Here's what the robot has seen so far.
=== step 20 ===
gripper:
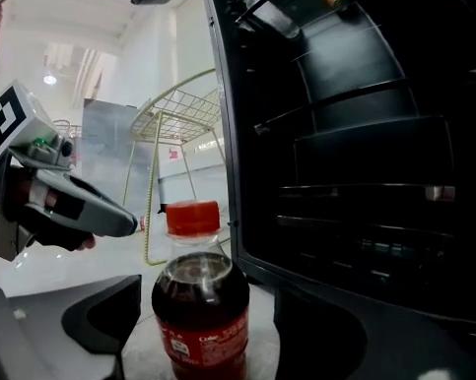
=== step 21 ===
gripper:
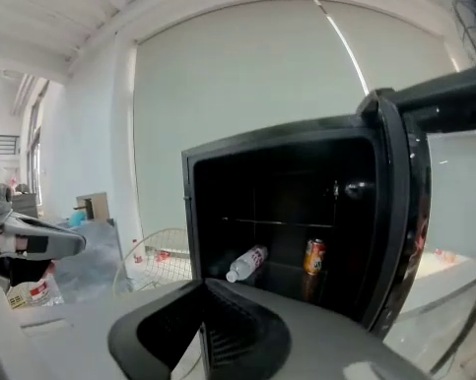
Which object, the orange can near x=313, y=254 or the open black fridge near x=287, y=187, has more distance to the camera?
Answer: The open black fridge
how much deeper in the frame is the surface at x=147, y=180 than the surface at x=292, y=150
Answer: 729mm
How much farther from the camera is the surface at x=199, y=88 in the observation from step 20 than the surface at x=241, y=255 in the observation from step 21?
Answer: 570mm
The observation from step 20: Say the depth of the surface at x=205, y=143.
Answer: 855mm
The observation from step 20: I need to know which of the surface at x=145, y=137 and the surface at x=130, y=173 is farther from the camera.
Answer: The surface at x=130, y=173
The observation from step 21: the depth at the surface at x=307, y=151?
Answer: 270mm
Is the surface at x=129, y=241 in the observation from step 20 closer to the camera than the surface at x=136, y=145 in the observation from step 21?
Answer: Yes
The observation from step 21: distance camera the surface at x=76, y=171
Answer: 881mm
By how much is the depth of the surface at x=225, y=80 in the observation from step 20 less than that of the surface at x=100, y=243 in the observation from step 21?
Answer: 482mm
